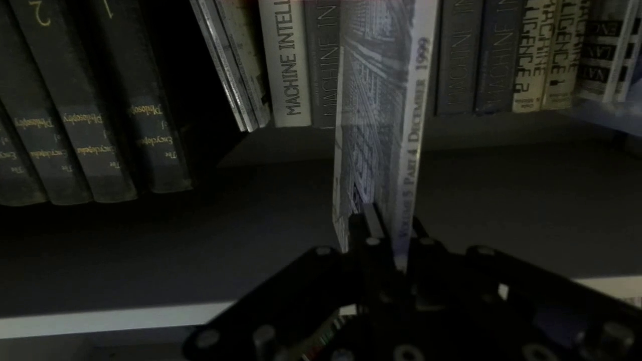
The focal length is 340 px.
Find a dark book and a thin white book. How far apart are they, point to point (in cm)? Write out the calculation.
Dark book: at (495, 14), depth ~ 31.7 cm
Thin white book: at (386, 45), depth ~ 12.3 cm
Gap across the image ~ 17.6 cm
Depth gap = 31.7 - 12.3 = 19.4 cm
Straight-line distance = sqrt(gap across the image**2 + depth gap**2) = sqrt(17.6**2 + 19.4**2) = 26.2 cm
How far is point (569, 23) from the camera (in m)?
0.319
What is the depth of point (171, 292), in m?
0.300
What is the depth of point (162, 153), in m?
0.306
